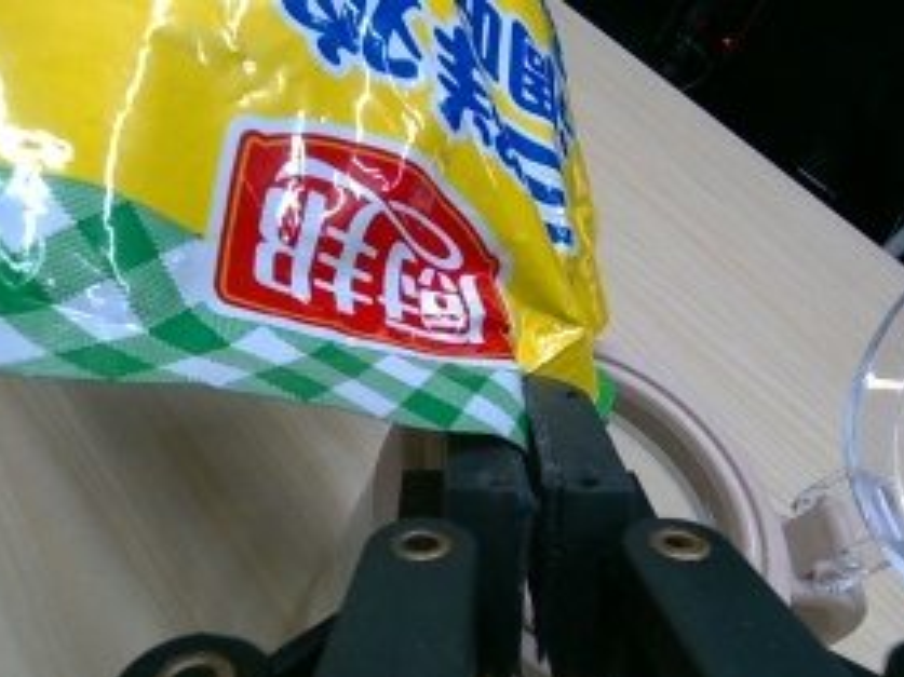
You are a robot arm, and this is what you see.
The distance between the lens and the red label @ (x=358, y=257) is 85 mm.
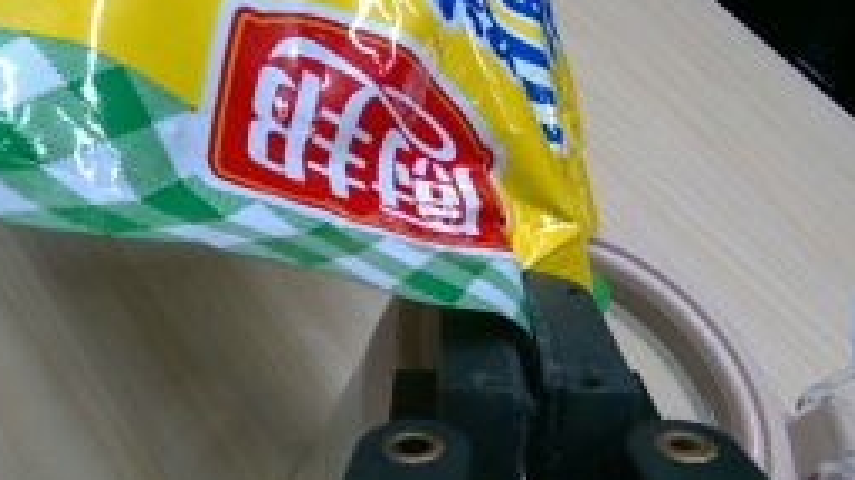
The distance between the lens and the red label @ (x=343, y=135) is 82 mm.
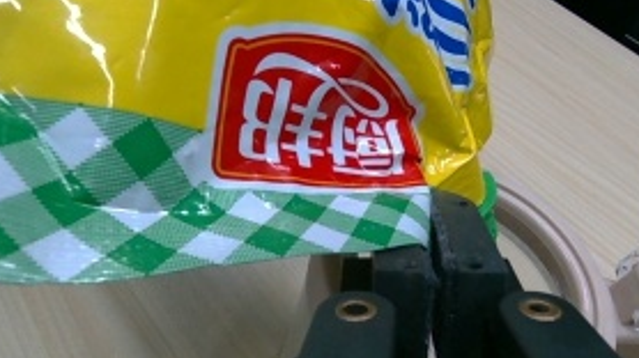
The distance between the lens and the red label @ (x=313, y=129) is 90 mm.
